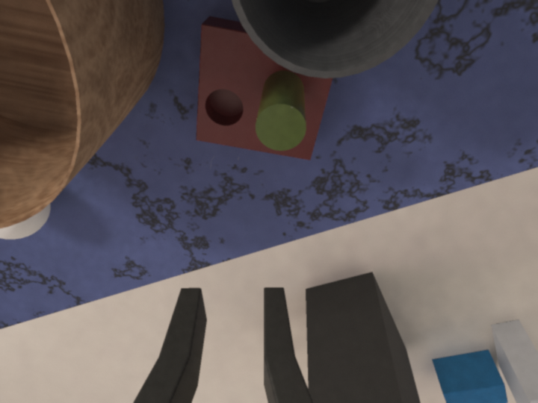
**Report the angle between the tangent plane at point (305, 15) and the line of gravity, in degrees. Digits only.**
7

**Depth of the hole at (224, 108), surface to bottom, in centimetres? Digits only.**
1.6

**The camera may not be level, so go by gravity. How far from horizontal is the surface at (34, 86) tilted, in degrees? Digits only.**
0

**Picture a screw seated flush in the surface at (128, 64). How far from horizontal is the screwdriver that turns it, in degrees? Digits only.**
1

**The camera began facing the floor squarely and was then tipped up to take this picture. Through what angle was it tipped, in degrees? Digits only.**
37

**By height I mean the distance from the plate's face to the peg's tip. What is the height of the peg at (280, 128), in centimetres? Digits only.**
5.7

